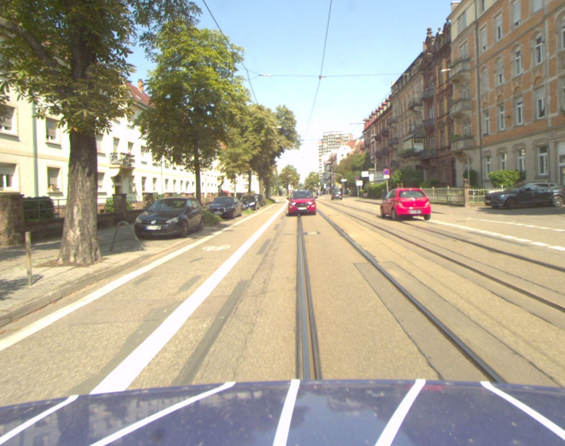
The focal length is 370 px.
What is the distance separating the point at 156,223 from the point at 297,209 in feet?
35.6

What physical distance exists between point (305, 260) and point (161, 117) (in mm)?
12153

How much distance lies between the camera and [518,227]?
43.3 ft

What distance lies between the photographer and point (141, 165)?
1401 inches

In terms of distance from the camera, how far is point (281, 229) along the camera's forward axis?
16348 mm

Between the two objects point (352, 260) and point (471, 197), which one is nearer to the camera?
point (352, 260)

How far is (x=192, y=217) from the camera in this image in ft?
48.1

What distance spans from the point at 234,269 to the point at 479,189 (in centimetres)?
2660

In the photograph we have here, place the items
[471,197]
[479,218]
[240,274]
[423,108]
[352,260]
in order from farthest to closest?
[423,108], [471,197], [479,218], [352,260], [240,274]

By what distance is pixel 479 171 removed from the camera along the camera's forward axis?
3373 centimetres

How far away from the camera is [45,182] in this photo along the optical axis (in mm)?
22269

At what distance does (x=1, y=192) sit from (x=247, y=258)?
16383 millimetres

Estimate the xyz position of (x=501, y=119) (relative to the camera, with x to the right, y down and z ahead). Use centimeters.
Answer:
(1854, -870, 2994)

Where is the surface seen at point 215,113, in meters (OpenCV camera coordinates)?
(-3.56, -5.87, 19.52)

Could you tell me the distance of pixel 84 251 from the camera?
25.9 ft

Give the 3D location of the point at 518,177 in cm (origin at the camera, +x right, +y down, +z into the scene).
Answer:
(1564, -305, 2375)

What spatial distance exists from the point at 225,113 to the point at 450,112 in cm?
3168

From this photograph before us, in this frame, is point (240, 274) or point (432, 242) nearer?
point (240, 274)

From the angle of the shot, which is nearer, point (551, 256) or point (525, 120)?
point (551, 256)

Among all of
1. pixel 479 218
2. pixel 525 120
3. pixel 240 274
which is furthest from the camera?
pixel 525 120

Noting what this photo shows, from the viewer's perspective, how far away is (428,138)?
1839 inches

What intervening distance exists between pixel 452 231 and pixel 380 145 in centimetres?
6598

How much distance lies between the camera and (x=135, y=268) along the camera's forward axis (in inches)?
345
